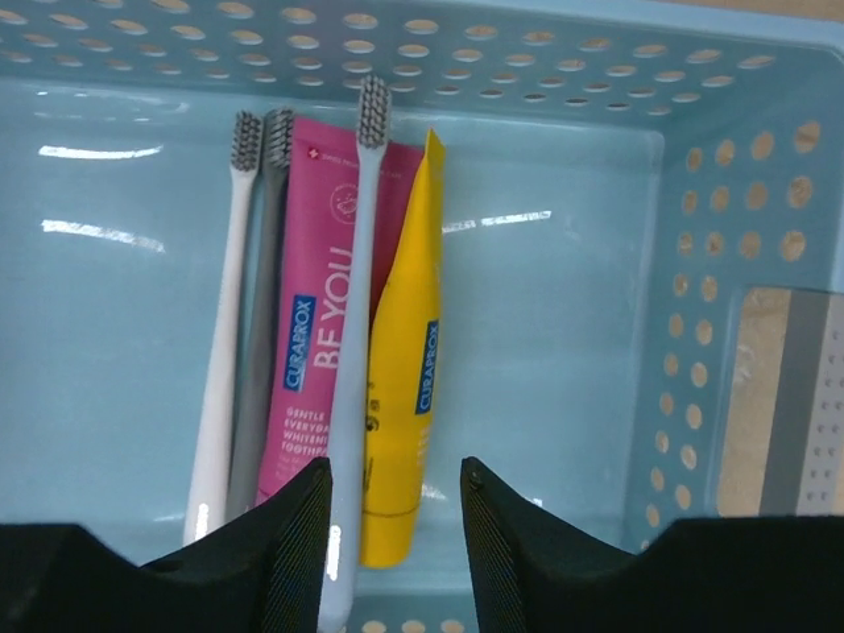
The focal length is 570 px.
**Sighting down the gripper, is the pink tube at pixel x=318, y=331 within 4cm of that line?**
yes

**Is the tool tip left of the white brush at pixel x=220, y=371?**
no

**how far is the white brush at pixel x=220, y=371 in front of gripper along the direction its pointing**
Approx. 5.8cm.

**Sideways move to line up with the pale-blue brush at pixel x=355, y=303, please.**
That's 1.3cm to the left.

**How far does the hand need to go straight ahead to be even with the basket at pixel x=628, y=40?**
I'd say 6.6cm.

**Along the direction of approach, how far does the grey brush at pixel x=260, y=331 lie ahead of the tips?**
6.5cm forward.

**How much lateral travel brings the tool tip in line with the basket at pixel x=628, y=40?**
Looks like 5.8cm to the right.

